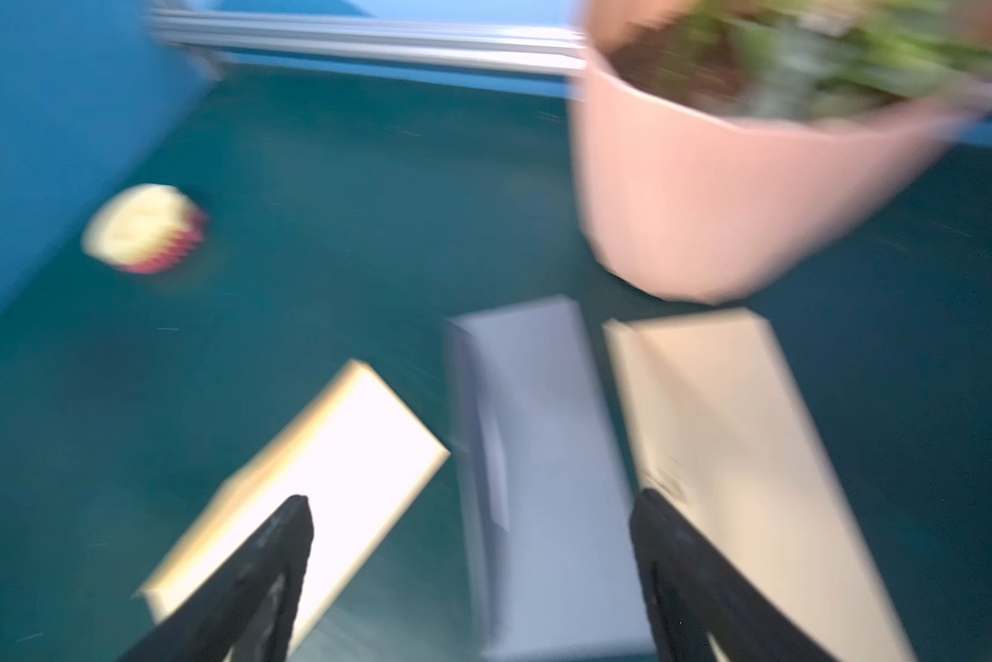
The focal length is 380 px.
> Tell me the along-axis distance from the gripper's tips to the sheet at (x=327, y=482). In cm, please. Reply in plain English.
Along where the gripper points, the separation between its tips and the sheet at (x=327, y=482) is 14.8 cm.
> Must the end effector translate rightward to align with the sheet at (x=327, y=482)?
No.
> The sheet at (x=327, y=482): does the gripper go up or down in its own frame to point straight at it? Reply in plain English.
For pointing at the sheet at (x=327, y=482), the required vertical shift in the gripper frame is down.
